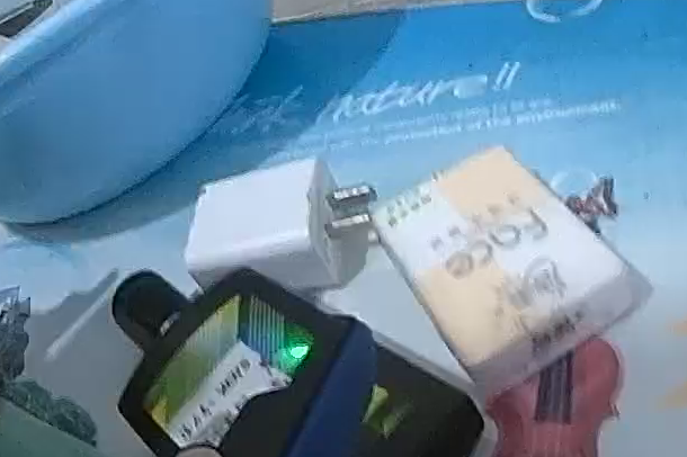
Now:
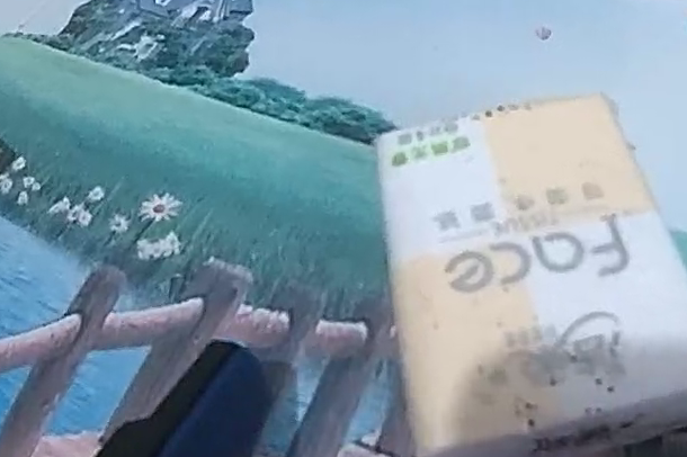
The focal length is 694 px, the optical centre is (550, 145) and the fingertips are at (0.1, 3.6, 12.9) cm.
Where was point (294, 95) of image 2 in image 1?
[45, 395]
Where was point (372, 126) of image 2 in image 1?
[83, 424]
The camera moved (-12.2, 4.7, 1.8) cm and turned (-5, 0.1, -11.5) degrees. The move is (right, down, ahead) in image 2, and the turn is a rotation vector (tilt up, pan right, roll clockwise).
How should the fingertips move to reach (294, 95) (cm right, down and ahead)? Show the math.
Same point in image 1: (45, 395)
Lens distortion: too large to triangulate
Depth ~ 16.7 cm
Right of the camera ~ -6.5 cm
Down from the camera ~ -1.3 cm
From the fingertips = (right, down, depth) - fingertips = (-6.5, -1.3, 16.7) - (0.1, 3.6, 12.9) = (-6.6, -4.9, 3.8) cm
Would closing now pinch that exact spot? no
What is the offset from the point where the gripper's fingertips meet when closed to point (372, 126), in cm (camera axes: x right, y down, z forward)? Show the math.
Same point in image 1: (83, 424)
Lens distortion: too large to triangulate
Depth ~ 15.9 cm
Right of the camera = (x - centre x) * depth / focal length = (372 - 550) * 15.9 / 694 = -4.1 cm
Down from the camera = (y - centre y) * depth / focal length = (126 - 145) * 15.9 / 694 = -0.4 cm
From the fingertips = (right, down, depth) - fingertips = (-4.1, -0.4, 15.9) - (0.1, 3.6, 12.9) = (-4.2, -4.0, 3.0) cm
Would closing now pinch that exact spot? no
